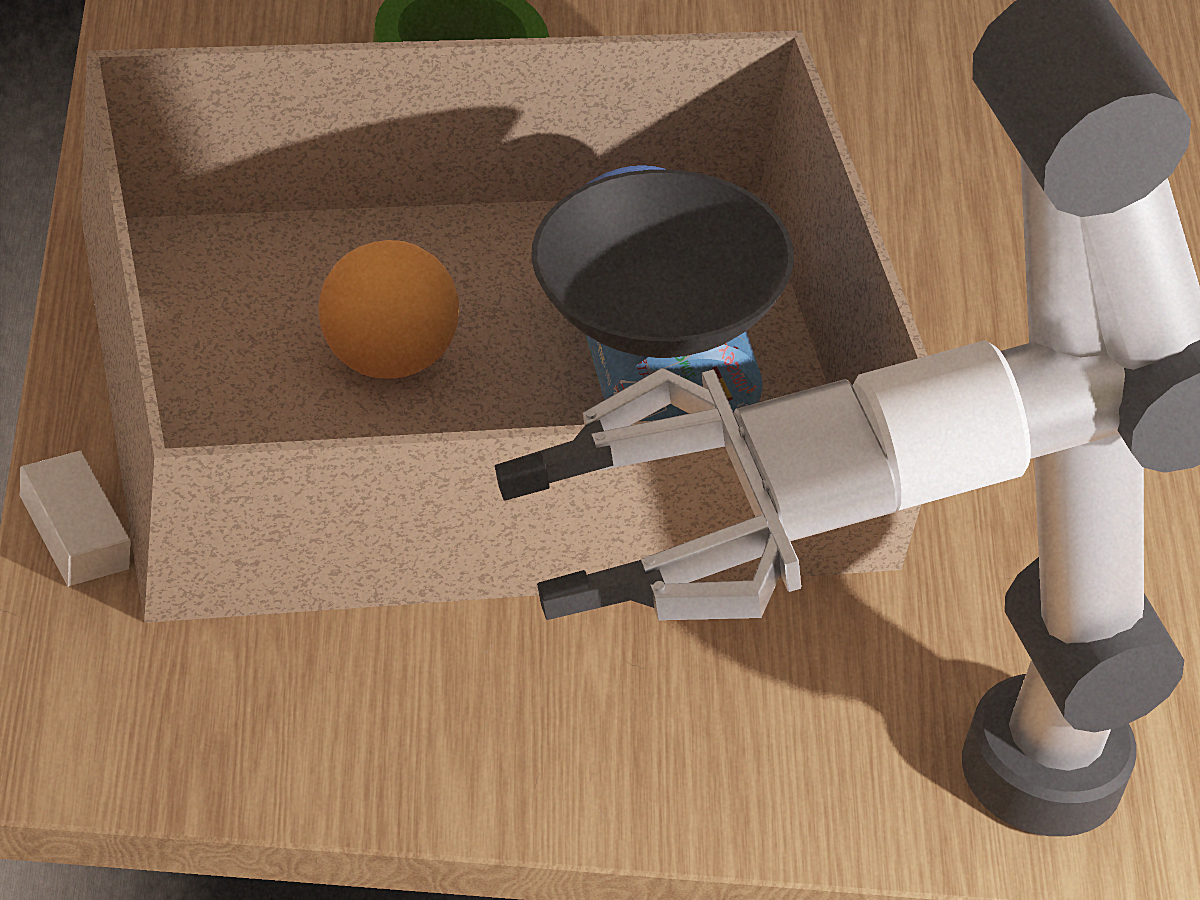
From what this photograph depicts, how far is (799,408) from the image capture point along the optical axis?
140.6 centimetres

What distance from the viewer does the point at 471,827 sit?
160.1 cm

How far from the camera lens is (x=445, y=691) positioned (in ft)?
5.44

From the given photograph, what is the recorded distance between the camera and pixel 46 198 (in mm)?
3026

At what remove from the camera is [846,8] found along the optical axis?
2.09m

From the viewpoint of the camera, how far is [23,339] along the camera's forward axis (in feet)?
9.51

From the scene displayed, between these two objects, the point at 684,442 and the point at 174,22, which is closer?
the point at 684,442

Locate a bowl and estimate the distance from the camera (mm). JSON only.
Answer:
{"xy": [662, 261], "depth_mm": 1765}

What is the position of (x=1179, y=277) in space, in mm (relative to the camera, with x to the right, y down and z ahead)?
(237, -71, 1361)

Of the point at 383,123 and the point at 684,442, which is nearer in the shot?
the point at 684,442

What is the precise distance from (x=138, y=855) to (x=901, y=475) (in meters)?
0.44

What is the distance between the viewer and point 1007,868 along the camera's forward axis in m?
1.63

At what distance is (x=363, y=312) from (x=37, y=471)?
0.19 meters

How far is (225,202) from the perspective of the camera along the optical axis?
1866mm

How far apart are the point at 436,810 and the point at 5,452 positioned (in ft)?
4.21

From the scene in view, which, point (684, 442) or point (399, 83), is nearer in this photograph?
point (684, 442)

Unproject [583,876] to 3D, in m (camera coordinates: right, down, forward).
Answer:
(-0.008, 0.205, 1.597)

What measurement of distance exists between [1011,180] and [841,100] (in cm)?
11.6
